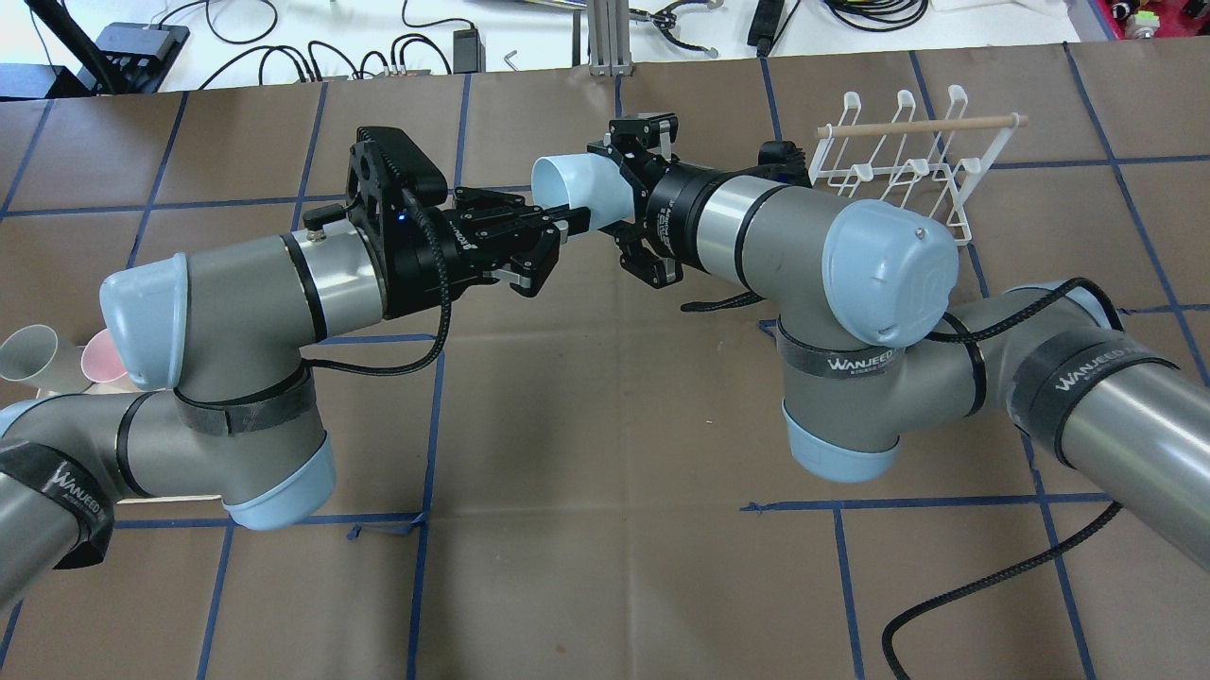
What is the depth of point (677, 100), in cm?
104.4
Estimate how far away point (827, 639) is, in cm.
71.8
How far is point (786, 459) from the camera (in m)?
0.80
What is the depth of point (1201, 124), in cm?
98.2
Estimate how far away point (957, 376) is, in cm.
42.3
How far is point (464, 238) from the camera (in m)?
0.49
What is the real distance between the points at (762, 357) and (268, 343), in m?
0.61
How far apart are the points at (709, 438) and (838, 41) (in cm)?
80.2
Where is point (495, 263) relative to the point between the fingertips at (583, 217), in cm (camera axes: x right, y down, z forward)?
-6.1, 4.8, -7.9
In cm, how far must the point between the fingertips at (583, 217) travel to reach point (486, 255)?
11.1
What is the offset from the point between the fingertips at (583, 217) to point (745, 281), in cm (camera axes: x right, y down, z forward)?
11.1, 6.5, -12.5
